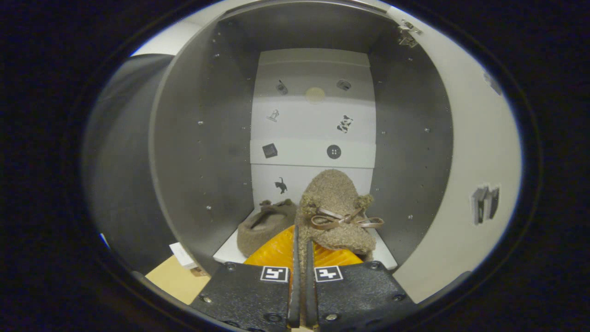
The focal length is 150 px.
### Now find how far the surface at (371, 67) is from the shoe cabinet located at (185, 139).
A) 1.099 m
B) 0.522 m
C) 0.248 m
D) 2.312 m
B

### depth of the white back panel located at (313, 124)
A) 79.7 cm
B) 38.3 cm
B

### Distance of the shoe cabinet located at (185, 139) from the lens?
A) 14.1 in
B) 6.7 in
B

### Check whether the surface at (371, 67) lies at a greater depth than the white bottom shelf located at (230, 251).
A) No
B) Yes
B

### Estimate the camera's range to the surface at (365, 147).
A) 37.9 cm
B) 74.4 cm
A

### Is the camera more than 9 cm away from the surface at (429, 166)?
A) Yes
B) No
A

